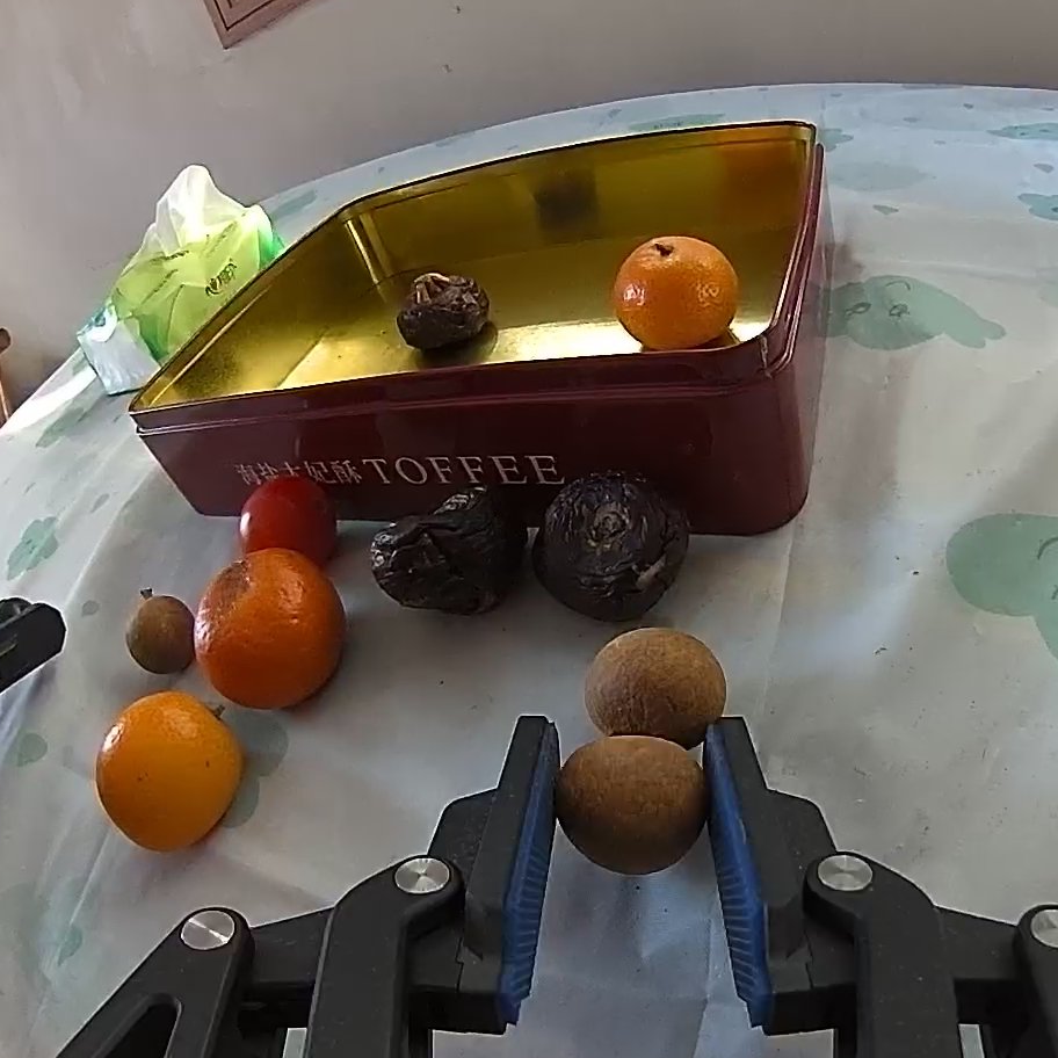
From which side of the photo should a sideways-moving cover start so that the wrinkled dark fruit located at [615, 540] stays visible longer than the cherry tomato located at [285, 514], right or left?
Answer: left
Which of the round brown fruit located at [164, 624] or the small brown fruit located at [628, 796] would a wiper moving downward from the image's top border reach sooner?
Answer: the round brown fruit
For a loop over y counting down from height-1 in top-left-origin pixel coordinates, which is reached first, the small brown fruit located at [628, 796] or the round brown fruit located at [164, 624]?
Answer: the small brown fruit
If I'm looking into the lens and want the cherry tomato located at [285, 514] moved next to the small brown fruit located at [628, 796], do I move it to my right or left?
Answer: left
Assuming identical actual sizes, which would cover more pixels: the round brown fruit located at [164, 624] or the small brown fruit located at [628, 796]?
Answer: the small brown fruit
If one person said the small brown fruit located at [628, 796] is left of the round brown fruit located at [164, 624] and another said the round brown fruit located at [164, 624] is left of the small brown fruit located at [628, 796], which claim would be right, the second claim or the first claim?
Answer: the second claim
